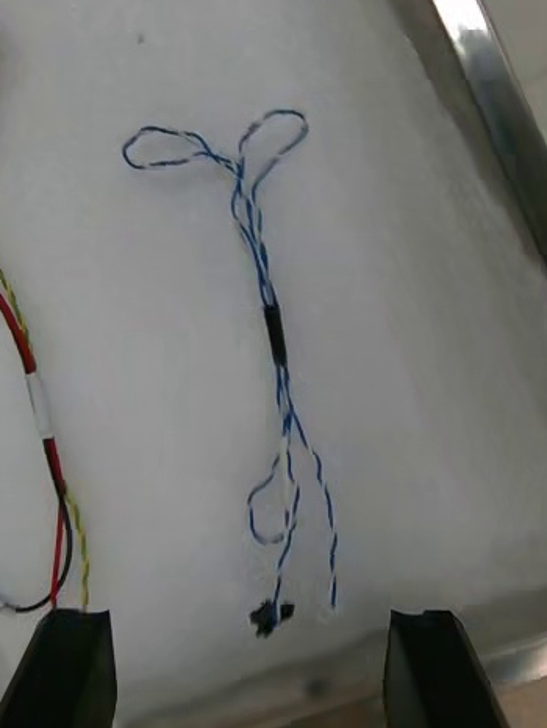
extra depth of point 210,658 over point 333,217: 2.9 centimetres
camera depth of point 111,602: 22.2 centimetres
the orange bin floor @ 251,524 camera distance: not in this picture
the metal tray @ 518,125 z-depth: 17.6 centimetres
